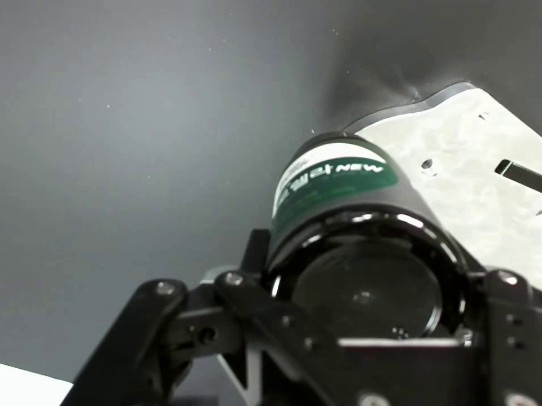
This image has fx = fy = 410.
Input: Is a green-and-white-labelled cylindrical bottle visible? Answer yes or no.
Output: yes
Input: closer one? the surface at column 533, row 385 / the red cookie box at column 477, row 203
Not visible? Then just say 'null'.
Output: null
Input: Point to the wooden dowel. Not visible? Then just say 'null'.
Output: null
